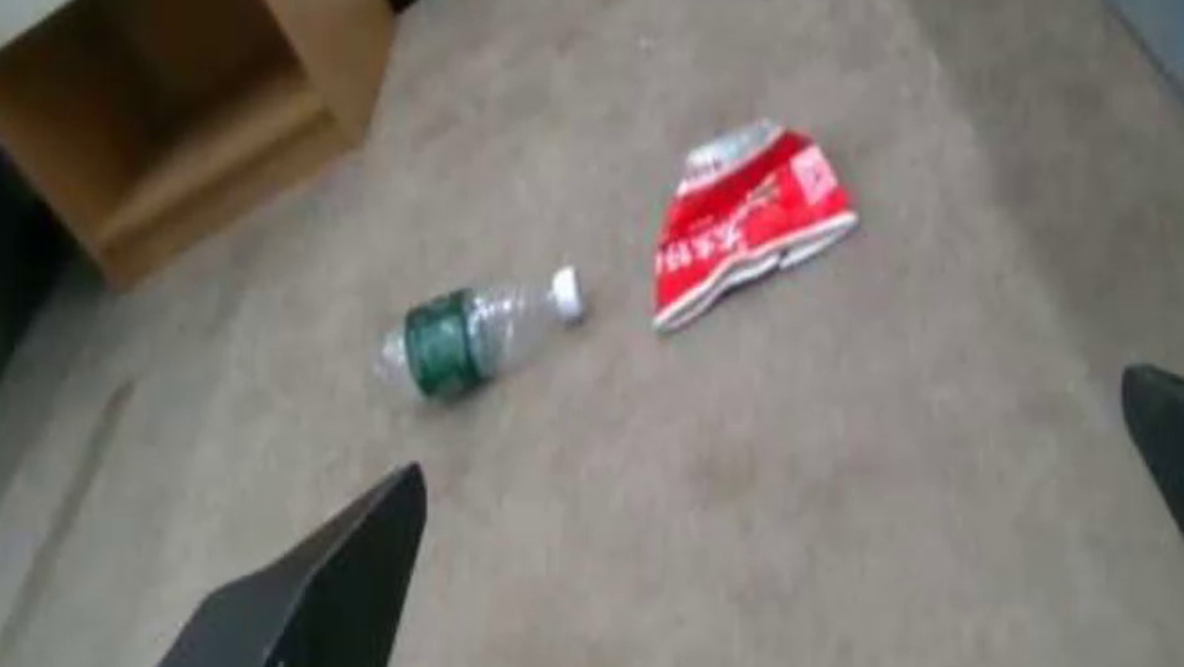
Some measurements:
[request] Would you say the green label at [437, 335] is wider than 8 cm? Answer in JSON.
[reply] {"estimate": false}
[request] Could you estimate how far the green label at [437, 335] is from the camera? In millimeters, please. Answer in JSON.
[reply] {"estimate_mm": 710}
